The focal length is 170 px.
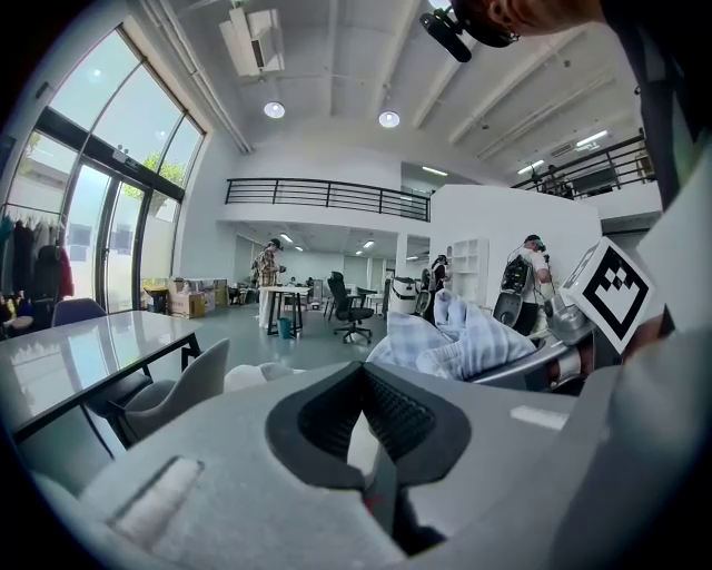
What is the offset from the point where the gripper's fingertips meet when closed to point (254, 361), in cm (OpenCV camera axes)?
(-113.1, 76.0, 141.7)

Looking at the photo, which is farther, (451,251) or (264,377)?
(451,251)

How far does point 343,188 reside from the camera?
4.132 m

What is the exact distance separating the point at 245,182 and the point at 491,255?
6057 millimetres

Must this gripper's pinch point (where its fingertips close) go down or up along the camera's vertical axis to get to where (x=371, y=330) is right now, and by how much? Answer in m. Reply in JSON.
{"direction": "down", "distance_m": 0.794}

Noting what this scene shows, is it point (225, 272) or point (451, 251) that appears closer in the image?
point (451, 251)

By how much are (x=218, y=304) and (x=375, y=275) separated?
5.879 m

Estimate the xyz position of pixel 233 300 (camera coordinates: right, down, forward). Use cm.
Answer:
(-396.0, 48.5, 452.4)

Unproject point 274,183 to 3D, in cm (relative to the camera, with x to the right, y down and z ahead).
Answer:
(-231.0, -271.9, 384.9)

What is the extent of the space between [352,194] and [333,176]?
30.08 inches

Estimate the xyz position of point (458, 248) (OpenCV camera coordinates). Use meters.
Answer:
(1.949, -0.708, 3.045)

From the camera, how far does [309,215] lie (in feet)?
12.772

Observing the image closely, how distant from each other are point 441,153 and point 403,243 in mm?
3440

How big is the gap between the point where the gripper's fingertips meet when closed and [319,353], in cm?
207.2

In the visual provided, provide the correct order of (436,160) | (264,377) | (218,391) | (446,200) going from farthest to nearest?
(436,160), (446,200), (264,377), (218,391)

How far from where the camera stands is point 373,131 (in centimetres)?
394.7

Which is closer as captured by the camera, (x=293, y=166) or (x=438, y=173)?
(x=293, y=166)

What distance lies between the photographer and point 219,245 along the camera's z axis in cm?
383.0

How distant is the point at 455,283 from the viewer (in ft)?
10.567

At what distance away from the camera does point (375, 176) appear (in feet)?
14.138

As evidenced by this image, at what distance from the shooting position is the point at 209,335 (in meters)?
1.865

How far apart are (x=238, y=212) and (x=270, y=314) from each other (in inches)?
127.44

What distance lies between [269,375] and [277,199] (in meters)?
4.435

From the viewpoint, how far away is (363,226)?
4100mm

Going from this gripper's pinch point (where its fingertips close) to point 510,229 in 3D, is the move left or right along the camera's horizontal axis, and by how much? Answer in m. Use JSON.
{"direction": "right", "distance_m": 2.388}

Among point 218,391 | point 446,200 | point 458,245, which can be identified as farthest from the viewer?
point 446,200

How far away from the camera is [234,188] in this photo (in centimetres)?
368.3
